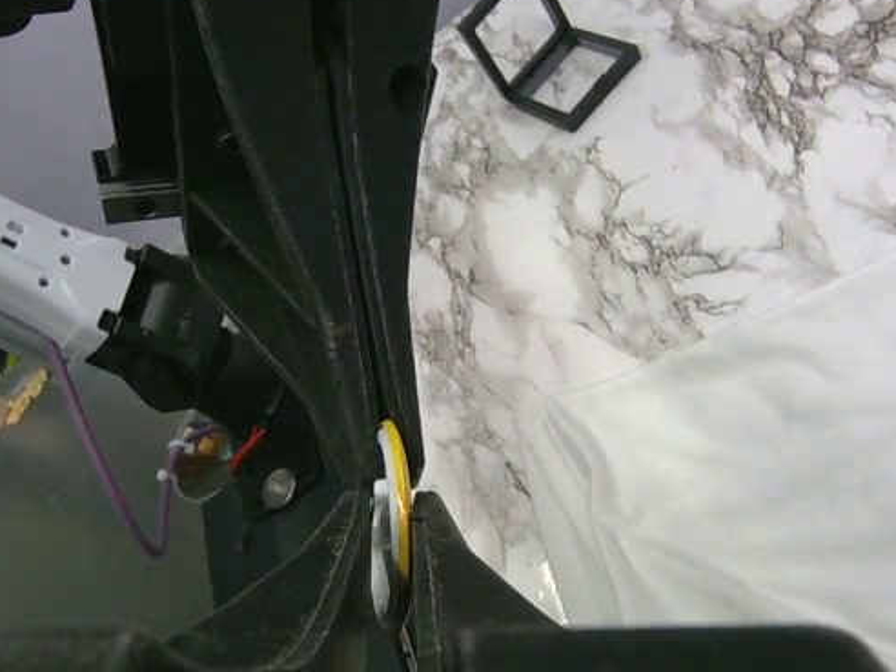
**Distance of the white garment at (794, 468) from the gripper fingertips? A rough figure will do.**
~0.24 m.

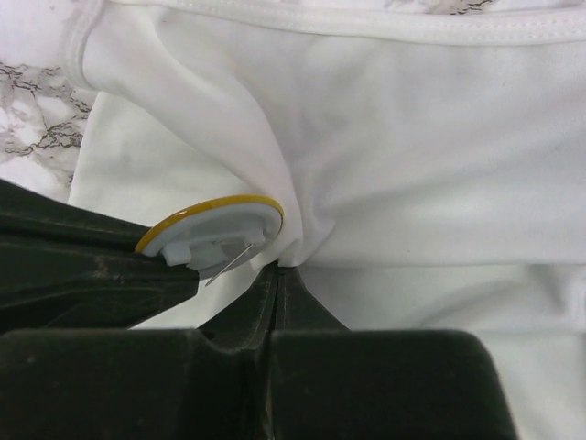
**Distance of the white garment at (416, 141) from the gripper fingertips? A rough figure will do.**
~0.07 m.

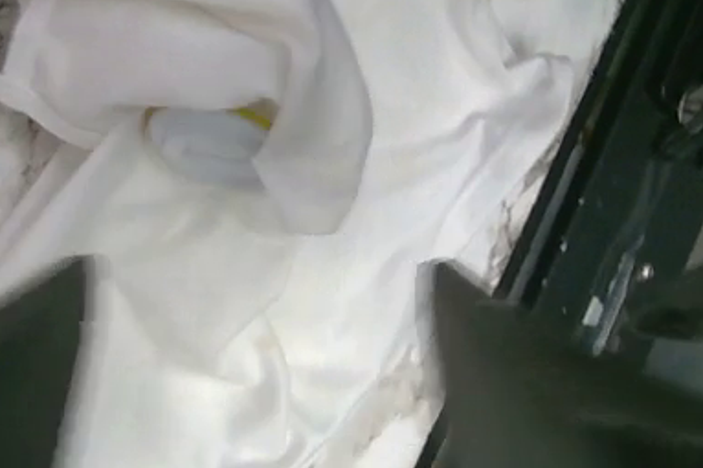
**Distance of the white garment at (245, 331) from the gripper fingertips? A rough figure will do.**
~0.13 m.

